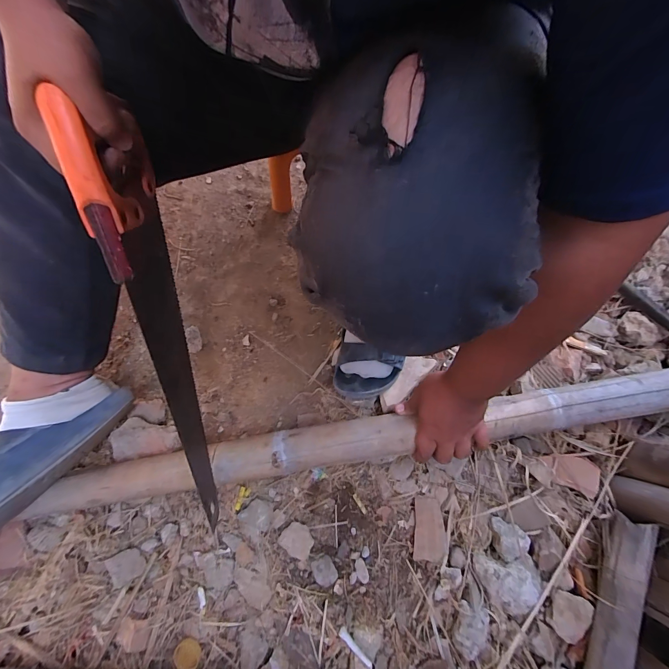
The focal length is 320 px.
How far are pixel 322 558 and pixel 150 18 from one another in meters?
0.773

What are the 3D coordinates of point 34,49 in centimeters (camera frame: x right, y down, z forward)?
(-21.2, -20.2, 22.8)

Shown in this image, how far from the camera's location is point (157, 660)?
0.488m

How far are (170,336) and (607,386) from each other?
2.003 ft

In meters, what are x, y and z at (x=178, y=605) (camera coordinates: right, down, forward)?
(-0.247, 0.428, 0.508)

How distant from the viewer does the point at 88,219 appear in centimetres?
27.5

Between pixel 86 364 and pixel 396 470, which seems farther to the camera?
pixel 396 470

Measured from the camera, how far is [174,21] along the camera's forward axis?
1.243ft

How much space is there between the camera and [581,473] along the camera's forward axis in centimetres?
50.7

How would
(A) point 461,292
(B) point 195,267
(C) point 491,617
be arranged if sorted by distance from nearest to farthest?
1. (A) point 461,292
2. (C) point 491,617
3. (B) point 195,267

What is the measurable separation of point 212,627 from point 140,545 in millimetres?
172

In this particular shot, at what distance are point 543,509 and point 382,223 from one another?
0.554m

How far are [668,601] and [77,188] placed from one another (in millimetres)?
827

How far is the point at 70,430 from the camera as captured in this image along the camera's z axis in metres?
0.436

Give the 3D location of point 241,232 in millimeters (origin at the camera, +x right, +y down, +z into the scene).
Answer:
(-193, -212, 670)

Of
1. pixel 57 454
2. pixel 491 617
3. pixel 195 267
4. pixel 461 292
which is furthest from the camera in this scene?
pixel 195 267

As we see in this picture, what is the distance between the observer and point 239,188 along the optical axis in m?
0.696

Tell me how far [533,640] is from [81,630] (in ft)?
2.229

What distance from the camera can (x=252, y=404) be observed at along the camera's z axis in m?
0.591

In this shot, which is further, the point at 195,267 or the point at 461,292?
the point at 195,267

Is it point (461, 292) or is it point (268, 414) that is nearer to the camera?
point (461, 292)

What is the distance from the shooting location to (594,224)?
22.1 centimetres

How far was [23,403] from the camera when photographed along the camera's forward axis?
1.376ft
